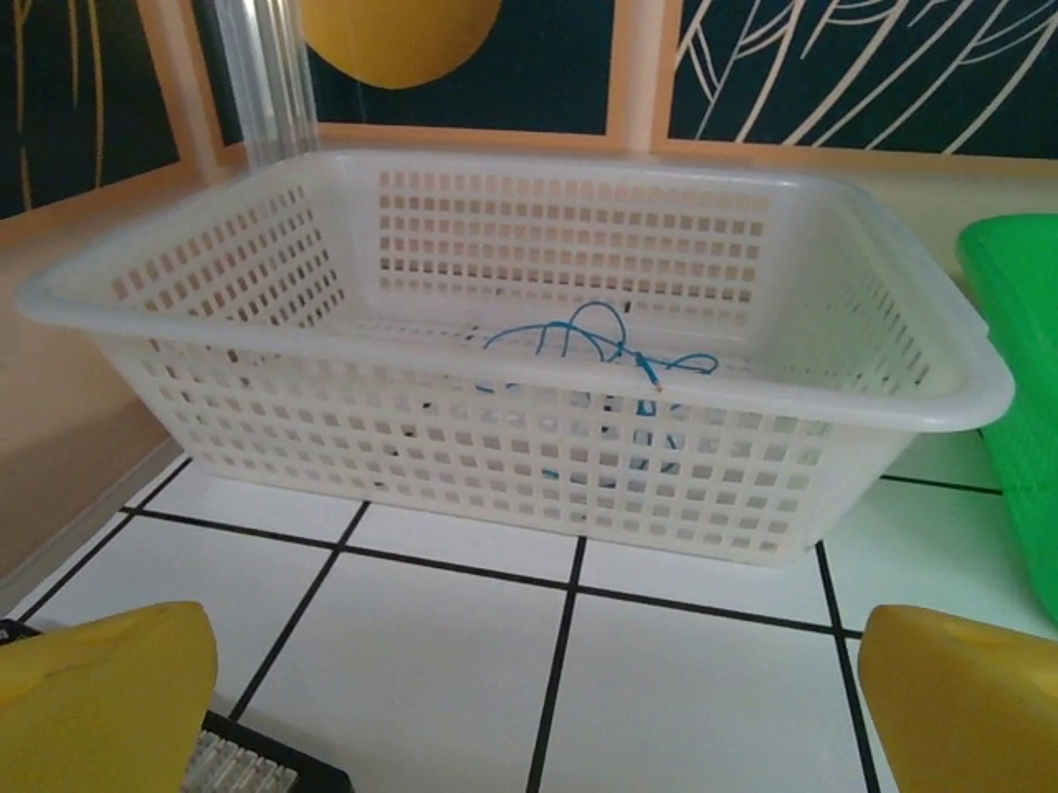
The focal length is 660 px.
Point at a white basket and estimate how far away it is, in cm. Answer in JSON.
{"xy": [862, 346], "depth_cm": 27.8}
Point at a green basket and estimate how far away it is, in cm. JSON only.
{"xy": [1022, 331], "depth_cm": 24.3}
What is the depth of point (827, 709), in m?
0.21
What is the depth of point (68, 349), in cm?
33.8
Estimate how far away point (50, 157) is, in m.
0.32
